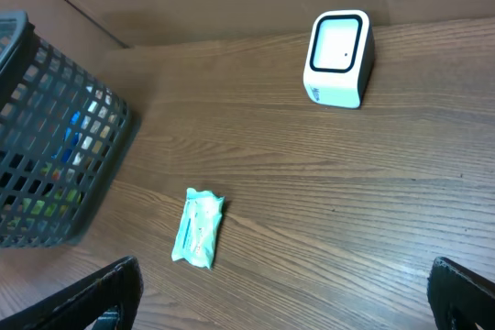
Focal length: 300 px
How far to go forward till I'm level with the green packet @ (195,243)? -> 0.316m
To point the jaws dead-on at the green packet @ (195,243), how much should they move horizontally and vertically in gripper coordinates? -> left by 0.146m, down by 0.251m
